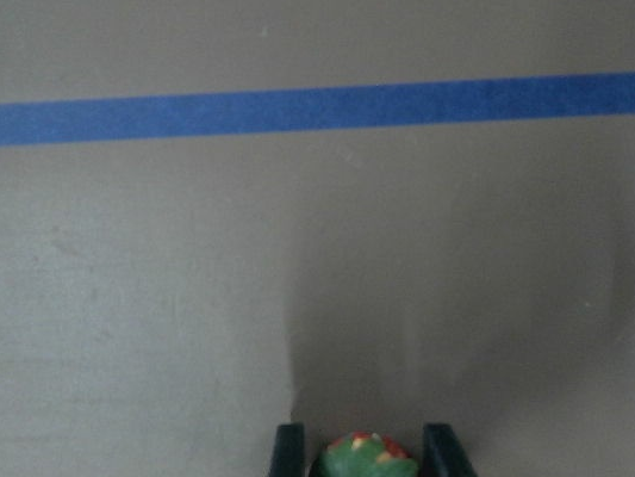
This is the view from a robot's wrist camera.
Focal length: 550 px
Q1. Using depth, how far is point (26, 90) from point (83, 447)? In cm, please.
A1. 9.9 cm

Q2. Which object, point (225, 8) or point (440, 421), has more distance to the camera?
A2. point (440, 421)

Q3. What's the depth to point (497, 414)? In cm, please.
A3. 15.7 cm

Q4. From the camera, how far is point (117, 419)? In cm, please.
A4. 15.6 cm

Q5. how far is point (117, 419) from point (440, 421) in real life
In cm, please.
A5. 9.2 cm

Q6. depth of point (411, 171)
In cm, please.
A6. 14.4 cm

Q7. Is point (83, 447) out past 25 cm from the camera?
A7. nope

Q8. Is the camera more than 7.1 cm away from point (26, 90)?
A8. yep

